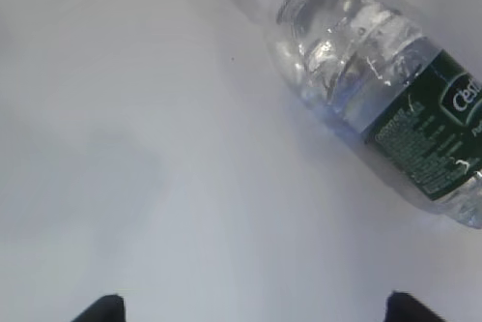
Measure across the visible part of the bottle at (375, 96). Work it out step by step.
True size ≈ 7.3 cm
Edges: (337, 134), (432, 40)
Size in the image = √((432 − 337)² + (134 − 40)²) = 134 px
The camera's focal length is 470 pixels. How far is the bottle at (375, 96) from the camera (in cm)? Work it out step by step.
Distance from the camera = focal length × true size / size in the image = 470 × 7.3 / 134 = 25.6 cm
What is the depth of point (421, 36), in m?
0.24
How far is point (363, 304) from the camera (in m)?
0.29
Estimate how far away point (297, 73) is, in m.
0.29
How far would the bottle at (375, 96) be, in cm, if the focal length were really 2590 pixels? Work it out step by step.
Distance from the camera = focal length × true size / size in the image = 2590 × 7.3 / 134 = 141.1 cm
